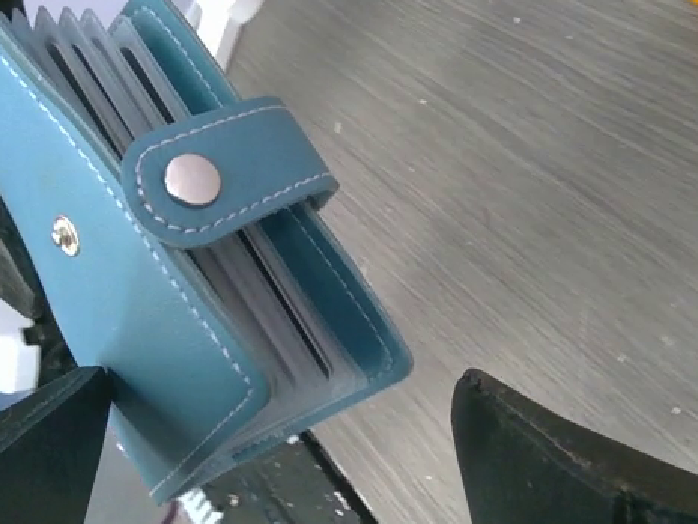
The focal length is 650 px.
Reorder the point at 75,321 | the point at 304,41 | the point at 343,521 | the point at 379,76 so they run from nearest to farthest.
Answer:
the point at 75,321 → the point at 343,521 → the point at 379,76 → the point at 304,41

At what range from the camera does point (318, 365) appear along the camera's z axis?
12.3 cm

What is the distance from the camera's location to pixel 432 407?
1.299ft

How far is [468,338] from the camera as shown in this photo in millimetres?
390

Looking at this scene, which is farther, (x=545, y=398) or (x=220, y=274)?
(x=545, y=398)

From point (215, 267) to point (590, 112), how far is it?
0.31 meters

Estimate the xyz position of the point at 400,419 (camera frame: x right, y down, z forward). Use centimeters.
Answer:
(3.2, 9.9, 40.6)

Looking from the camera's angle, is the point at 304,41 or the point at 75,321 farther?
the point at 304,41

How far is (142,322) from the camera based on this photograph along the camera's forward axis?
11.8cm

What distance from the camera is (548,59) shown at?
1.287ft

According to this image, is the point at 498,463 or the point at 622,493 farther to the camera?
the point at 498,463

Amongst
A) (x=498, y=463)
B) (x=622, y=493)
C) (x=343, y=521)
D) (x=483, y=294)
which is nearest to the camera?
(x=622, y=493)

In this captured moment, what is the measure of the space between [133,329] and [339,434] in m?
0.33

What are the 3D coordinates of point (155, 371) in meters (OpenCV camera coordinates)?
(-0.037, 0.021, 0.122)

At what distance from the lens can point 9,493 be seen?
91 millimetres

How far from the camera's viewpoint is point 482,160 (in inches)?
15.97

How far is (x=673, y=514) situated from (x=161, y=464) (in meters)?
0.10

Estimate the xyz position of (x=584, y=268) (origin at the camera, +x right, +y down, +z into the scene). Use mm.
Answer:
(124, 4, 359)

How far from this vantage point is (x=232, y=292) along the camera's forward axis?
0.385ft

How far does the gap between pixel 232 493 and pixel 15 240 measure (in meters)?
0.36

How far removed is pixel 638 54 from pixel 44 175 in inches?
13.10

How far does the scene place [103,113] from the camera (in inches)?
4.65

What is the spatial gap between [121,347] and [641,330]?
0.932ft
